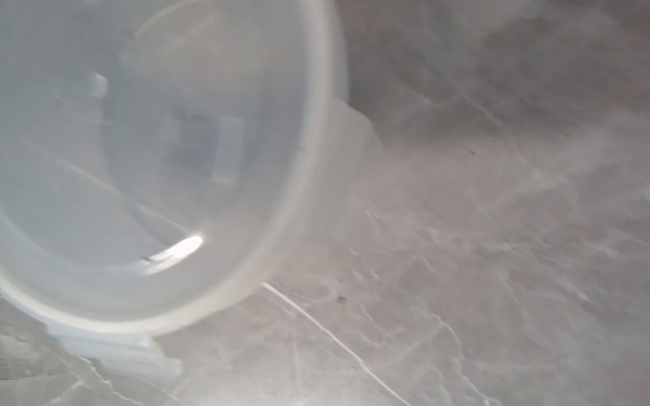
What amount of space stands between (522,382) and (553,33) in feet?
0.538

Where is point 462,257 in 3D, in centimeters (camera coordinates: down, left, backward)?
(2.7, -7.1, -19.0)

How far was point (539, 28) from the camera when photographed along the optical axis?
0.188m

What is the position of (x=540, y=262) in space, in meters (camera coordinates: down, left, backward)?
(0.029, -0.108, -0.186)

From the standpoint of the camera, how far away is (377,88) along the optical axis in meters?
0.195

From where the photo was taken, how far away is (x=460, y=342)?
0.622 feet

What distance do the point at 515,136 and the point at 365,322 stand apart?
117 millimetres

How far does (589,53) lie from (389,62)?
0.305 feet

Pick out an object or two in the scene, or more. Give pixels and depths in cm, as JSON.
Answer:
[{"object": "round box", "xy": [126, 129], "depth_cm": 20.6}]

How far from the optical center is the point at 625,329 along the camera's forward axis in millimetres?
183

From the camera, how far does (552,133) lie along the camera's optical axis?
0.613 feet

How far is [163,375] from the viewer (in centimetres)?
20.6

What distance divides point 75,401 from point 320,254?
0.634ft

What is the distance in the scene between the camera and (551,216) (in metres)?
0.186

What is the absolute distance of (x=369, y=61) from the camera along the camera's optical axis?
7.68 inches
